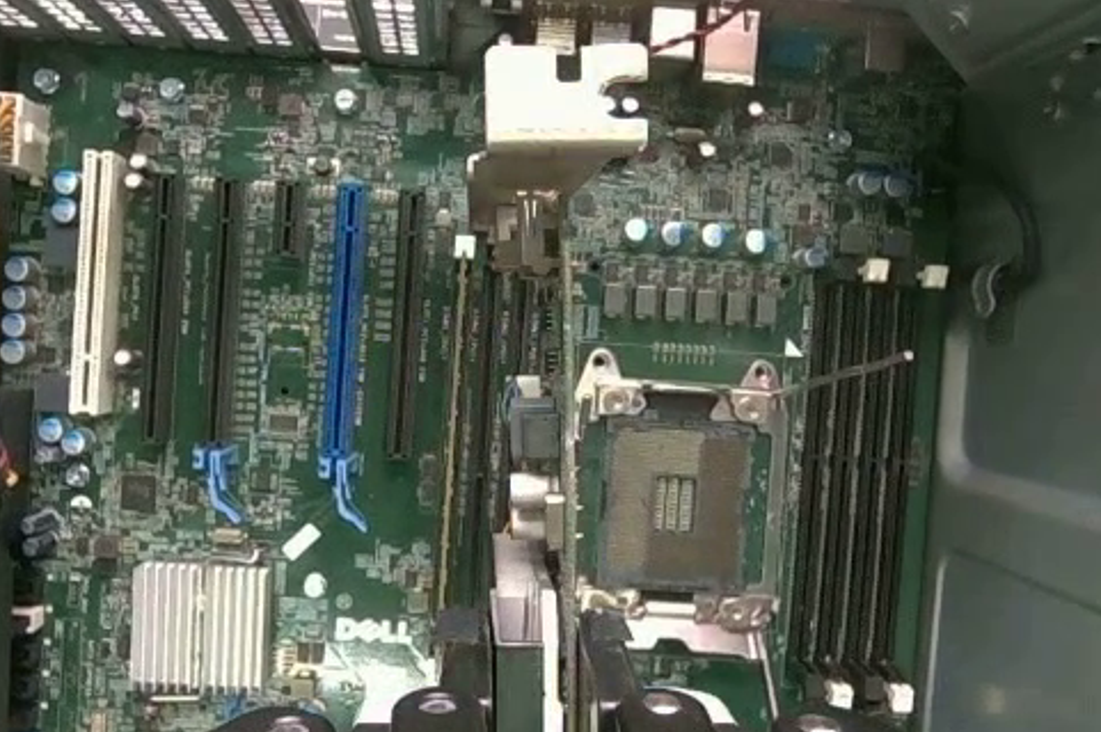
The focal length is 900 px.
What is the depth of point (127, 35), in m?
0.29
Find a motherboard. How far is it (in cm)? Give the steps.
Position in the image: (301, 394)
Opposite edges: (34, 430), (931, 413)
Size in pixels = √((931 - 34)² + (430 - 413)²) = 897 px
True size ≈ 30.6 cm
Depth = focal length × true size / size in pixels = 900 × 30.6 / 897 = 30.7 cm
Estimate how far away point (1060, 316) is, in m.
0.26
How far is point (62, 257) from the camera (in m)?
0.30
